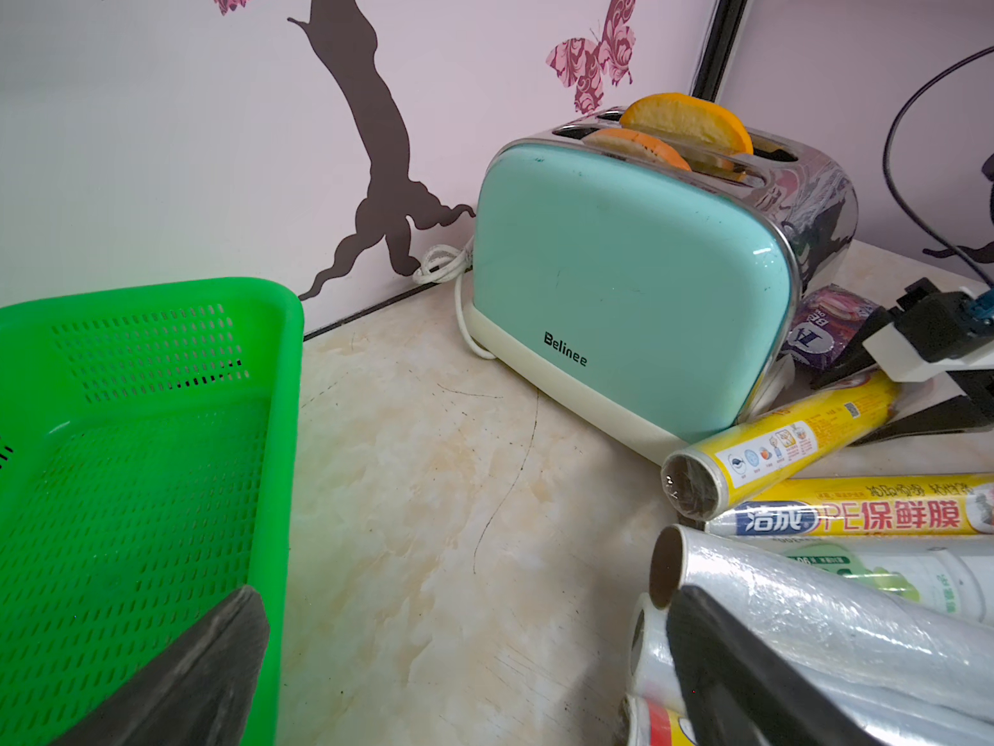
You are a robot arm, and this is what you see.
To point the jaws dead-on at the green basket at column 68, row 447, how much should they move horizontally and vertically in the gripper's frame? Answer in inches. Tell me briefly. Move the gripper 12.5 inches left and 4.8 inches down.
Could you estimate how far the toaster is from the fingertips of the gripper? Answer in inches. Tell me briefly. The toaster is 9.6 inches away.
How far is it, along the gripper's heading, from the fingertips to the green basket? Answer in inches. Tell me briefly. About 8.7 inches, forward only.
